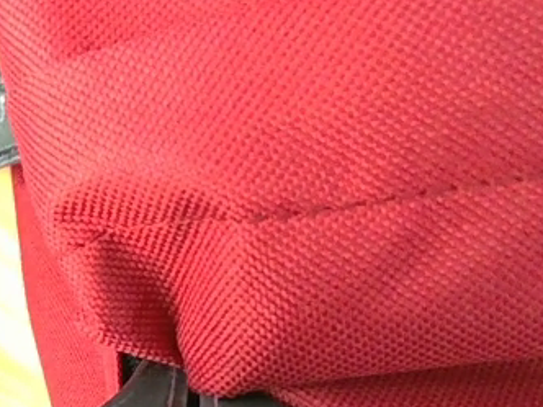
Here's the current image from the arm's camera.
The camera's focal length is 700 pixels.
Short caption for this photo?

Close-up of stitched red woven fabric

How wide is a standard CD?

A standard CD is 12 centimetres across.

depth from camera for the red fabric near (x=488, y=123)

~9.0 cm

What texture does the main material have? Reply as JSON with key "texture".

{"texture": "coarse woven"}

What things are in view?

Folded red fabric with a stitched seam, a bright yellow area at the left edge, and some dark parts at the left and bottom edges.

